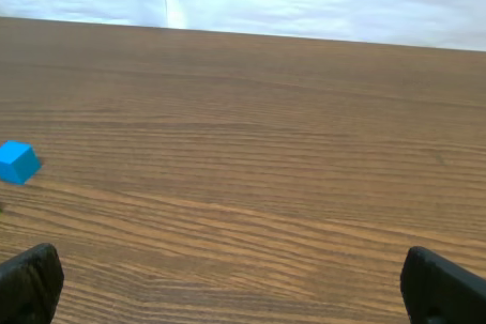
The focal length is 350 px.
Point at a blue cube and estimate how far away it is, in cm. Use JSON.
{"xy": [14, 163], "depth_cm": 30.3}
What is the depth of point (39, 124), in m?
0.388
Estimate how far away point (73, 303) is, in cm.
23.1
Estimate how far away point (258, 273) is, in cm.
25.0
